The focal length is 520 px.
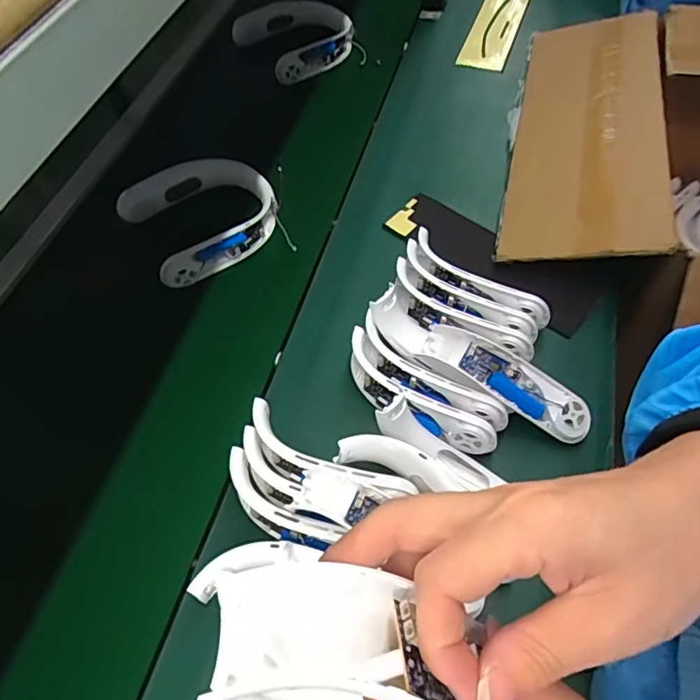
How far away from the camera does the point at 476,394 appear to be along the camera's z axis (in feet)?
1.812

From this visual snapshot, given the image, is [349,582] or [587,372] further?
[587,372]

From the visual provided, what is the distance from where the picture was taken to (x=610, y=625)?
0.162 m

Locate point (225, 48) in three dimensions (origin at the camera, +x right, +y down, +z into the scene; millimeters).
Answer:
(-256, -619, 1074)

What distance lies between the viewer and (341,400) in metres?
0.703

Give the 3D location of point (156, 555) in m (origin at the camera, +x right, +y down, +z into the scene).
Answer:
(-0.296, 0.316, 0.802)

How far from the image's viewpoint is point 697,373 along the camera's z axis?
10.28 inches

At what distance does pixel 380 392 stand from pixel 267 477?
152 millimetres

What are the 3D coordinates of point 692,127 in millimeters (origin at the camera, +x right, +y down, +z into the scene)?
(625, -406, 954)

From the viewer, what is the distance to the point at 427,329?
627 mm

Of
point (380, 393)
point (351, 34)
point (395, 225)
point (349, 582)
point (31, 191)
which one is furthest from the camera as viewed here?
point (31, 191)

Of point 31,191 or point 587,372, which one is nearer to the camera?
point 587,372

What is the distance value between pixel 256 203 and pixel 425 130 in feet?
0.999

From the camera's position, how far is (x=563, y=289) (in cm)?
68.4

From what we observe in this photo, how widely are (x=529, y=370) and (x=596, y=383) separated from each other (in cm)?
14.1

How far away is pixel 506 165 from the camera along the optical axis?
83.7cm

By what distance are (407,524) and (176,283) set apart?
0.596 m

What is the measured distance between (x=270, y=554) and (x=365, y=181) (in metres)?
0.572

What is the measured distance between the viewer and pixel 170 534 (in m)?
0.815

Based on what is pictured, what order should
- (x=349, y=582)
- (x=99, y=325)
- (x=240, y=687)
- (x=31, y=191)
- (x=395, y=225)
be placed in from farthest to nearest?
(x=31, y=191) > (x=99, y=325) > (x=395, y=225) > (x=349, y=582) > (x=240, y=687)

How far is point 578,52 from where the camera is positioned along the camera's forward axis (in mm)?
888

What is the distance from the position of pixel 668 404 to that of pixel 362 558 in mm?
180

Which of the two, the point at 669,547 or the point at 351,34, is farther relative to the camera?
the point at 351,34
